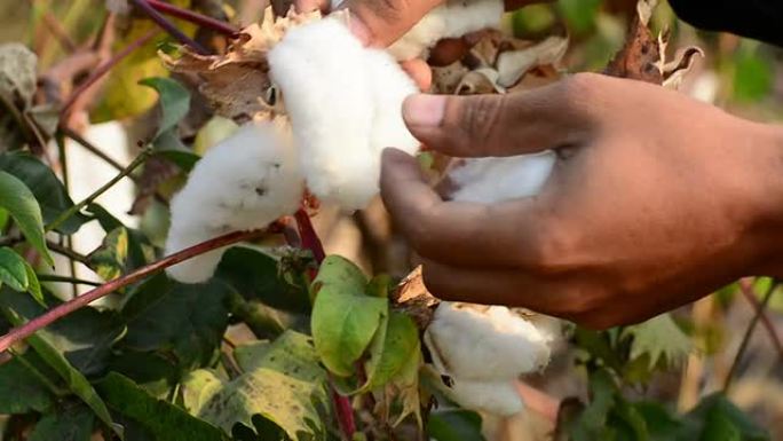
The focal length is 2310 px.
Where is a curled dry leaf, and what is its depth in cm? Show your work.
Position in the image: (240, 69)
Edges: (205, 96), (316, 10)
Apparent size = sqrt((316 - 205)^2 + (96 - 10)^2) = 140 px
Actual size ≈ 5.0 cm
Distance = focal length * actual size / apparent size = 2310 * 5.0 / 140 = 82.5 cm
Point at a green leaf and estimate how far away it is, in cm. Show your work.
Position in the image: (343, 315)
Edges: (342, 258), (343, 376)
Apparent size = sqrt((343 - 342)^2 + (376 - 258)^2) = 118 px
Actual size ≈ 4.0 cm
Distance = focal length * actual size / apparent size = 2310 * 4.0 / 118 = 78.3 cm
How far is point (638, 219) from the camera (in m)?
0.755
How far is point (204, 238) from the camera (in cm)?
85.1
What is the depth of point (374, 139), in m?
0.805
